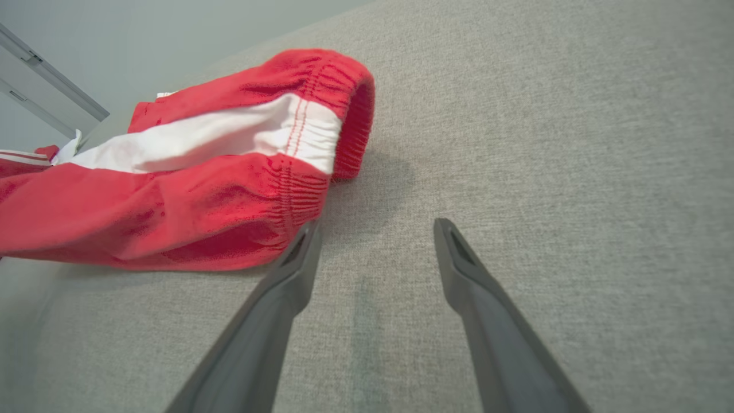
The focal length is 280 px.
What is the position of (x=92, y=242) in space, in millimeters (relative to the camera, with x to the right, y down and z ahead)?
(-170, 23, 169)

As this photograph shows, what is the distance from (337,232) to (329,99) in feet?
0.222

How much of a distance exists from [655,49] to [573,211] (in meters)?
0.111

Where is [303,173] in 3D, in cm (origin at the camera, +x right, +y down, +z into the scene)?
(-2.5, -1.2, 10.9)

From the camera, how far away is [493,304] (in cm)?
7.1

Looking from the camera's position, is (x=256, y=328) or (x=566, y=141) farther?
(x=566, y=141)

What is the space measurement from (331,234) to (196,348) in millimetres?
97

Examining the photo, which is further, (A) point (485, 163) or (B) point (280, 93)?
(A) point (485, 163)

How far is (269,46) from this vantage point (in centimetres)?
35.0

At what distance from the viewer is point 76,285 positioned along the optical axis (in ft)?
0.727

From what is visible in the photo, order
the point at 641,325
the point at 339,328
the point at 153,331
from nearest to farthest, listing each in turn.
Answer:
the point at 641,325 → the point at 339,328 → the point at 153,331

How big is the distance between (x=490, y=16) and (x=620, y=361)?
0.736ft

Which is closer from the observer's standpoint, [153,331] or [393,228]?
[393,228]

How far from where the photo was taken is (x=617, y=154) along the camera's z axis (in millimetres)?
120

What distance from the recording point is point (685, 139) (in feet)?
0.371

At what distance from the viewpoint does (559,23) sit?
17.6 cm

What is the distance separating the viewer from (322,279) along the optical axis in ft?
0.458

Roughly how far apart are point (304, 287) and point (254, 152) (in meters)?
0.066

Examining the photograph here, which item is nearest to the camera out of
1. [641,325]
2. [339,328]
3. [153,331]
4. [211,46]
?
[641,325]

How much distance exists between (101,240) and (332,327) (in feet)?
0.502

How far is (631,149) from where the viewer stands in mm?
118

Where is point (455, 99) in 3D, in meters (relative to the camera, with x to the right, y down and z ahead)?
(0.052, -0.063, 0.168)

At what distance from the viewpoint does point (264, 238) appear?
13.6 cm
